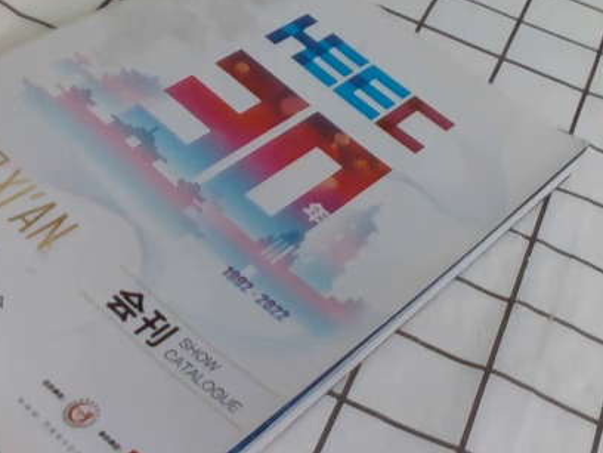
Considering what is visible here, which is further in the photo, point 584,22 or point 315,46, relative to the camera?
point 584,22

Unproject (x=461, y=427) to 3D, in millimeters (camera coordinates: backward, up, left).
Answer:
(-334, -75, -60)

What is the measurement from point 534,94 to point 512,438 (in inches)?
8.06

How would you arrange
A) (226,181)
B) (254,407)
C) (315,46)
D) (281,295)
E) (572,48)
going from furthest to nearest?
1. (572,48)
2. (315,46)
3. (226,181)
4. (281,295)
5. (254,407)

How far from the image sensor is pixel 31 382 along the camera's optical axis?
301 mm

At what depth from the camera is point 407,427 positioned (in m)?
0.330

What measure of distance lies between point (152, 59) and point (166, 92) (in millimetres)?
23

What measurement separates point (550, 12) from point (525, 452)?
0.932ft

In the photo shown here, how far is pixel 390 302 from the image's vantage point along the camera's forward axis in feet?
1.163

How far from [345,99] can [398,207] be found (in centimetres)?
6.9

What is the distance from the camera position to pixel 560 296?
384 mm

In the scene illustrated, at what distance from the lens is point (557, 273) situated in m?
0.392

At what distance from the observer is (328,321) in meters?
0.341

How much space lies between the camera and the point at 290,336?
33.2cm

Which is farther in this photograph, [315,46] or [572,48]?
[572,48]

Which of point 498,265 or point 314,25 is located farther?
point 314,25

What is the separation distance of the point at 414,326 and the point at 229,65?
0.155 m

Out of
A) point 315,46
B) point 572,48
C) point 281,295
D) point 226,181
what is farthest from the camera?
point 572,48

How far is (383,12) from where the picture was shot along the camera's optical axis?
19.01 inches

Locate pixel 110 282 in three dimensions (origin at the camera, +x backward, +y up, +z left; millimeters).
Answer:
(-333, -21, 71)

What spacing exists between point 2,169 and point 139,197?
2.14 inches

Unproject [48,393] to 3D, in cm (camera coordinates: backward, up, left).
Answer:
(-30.0, -5.6, 8.4)

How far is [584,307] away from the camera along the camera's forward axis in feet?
1.256
